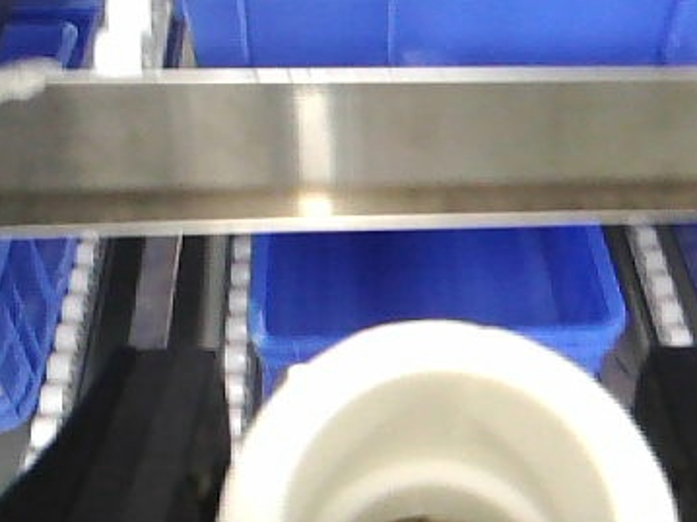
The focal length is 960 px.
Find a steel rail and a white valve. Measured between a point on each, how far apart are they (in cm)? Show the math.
Steel rail: at (431, 148), depth ≈ 45.8 cm
White valve: at (451, 497), depth ≈ 11.2 cm
Gap in the image plane ≈ 4.4 cm
Depth gap = 45.8 - 11.2 = 34.6 cm
Distance = √(gap in the image plane² + depth gap²) = √(4.4² + 34.6²) = 34.9 cm
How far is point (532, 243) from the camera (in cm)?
100.7
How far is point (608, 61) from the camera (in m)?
0.478
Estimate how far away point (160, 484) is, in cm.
9.0
